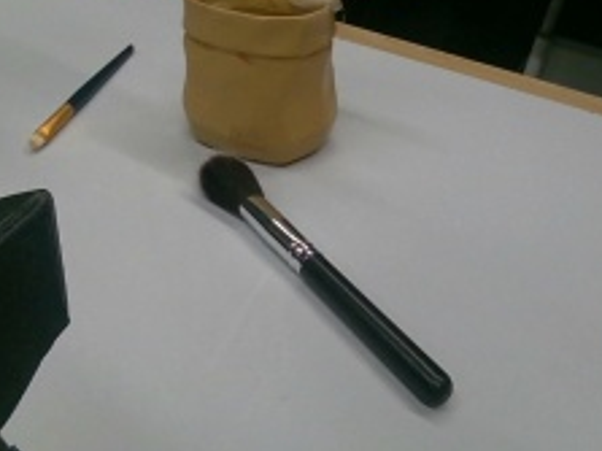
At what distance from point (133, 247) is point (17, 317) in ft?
0.581

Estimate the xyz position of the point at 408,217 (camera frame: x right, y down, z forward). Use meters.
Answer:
(0.052, -0.004, 0.282)

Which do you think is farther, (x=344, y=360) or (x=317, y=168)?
(x=317, y=168)

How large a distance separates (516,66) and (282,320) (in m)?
1.629

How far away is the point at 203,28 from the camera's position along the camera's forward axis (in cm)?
27.7

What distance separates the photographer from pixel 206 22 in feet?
0.902

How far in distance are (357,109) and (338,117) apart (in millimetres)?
19

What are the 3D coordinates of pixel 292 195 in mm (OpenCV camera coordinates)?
(-4, -15, 288)

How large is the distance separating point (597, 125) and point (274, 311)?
0.282 metres

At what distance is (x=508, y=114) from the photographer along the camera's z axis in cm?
38.8

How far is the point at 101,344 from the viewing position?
8.05 inches

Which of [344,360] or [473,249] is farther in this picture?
[473,249]

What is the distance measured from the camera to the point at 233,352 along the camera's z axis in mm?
208

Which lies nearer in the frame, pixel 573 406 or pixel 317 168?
pixel 573 406

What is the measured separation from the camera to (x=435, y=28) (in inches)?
69.07

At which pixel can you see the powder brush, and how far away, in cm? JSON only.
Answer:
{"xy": [325, 279], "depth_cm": 22.5}

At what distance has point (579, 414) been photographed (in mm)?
200

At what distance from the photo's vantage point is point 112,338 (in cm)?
20.7
